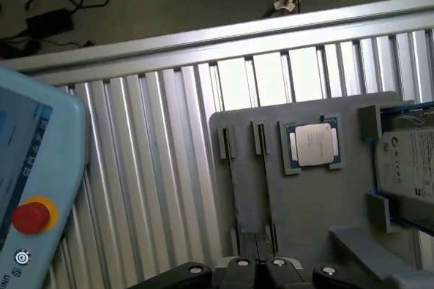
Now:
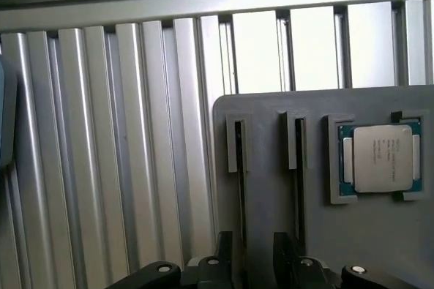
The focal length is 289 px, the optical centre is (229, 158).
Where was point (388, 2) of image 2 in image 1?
[314, 47]
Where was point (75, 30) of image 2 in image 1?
[120, 78]
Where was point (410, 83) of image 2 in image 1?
[332, 96]
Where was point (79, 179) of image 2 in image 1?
[128, 172]
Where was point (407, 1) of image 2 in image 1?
[325, 46]
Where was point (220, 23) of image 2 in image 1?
[210, 67]
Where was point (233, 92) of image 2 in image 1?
[221, 110]
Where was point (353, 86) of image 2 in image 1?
[296, 100]
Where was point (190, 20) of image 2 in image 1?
[191, 67]
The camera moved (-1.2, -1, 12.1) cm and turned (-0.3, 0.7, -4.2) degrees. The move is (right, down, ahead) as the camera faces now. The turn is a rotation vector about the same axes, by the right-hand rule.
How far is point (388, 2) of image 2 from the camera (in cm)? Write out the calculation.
In image 1: (314, 47)
Lens distortion: small
Without the rotation = (314, 47) rotated by (0.3, -0.7, 4.2) degrees = (318, 52)
Shift in x = 318 − 388 = -70 px
Pixels from centre = 318 − 229 = 89 px
Depth = (focal length × move right − pixels from centre × move ahead) / shift = (289 × (-1.2) − 89 × 12.1) / (-70) = (-346.8 − 1076.9) / (-70) = -1423.7 / (-70) = 20.3 cm
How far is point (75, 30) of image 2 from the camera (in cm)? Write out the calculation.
In image 1: (120, 78)
Lens distortion: small
Without the rotation = (120, 78) rotated by (0.3, -0.7, 4.2) degrees = (122, 68)
Shift in x = 122 − 75 = 47 px
Pixels from centre = 122 − 229 = -107 px
Depth = (focal length × move right − pixels from centre × move ahead) / shift = (289 × (-1.2) − (-107) × 12.1) / 47 = (-346.8 − (-1294.7)) / 47 = 947.9 / 47 = 20.2 cm
